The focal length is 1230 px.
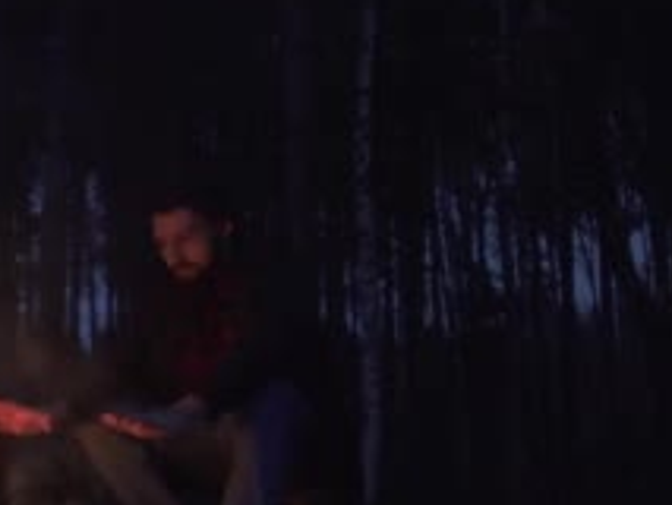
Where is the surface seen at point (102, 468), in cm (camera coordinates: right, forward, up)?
(-101, 526, -94)

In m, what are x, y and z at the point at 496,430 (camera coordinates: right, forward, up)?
(2.98, 23.95, -3.39)

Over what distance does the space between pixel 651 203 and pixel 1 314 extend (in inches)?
441

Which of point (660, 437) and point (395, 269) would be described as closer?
point (660, 437)

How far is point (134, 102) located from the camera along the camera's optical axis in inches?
710

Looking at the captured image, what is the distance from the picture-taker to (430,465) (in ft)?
76.8

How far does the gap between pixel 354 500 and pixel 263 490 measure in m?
0.62

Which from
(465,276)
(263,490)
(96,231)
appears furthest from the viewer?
(96,231)

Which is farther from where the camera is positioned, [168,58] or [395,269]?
[395,269]

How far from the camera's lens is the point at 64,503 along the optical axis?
7955mm

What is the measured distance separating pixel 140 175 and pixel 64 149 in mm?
3526

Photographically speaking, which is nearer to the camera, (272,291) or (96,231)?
(272,291)

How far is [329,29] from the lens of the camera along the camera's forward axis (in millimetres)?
19437

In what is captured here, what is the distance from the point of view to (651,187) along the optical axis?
1924 cm

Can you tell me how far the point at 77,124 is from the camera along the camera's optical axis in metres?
17.4

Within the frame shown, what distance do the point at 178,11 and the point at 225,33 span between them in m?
2.40

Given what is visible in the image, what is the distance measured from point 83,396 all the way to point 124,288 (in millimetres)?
13699

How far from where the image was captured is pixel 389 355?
24.1 m

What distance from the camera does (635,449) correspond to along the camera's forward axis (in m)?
19.0

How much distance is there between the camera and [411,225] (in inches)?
909

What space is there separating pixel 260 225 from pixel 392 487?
17.4ft

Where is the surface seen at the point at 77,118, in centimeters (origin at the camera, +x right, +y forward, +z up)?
(-366, 1731, 192)

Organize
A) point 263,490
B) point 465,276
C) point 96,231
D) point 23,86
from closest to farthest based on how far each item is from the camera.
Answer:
point 263,490
point 23,86
point 465,276
point 96,231
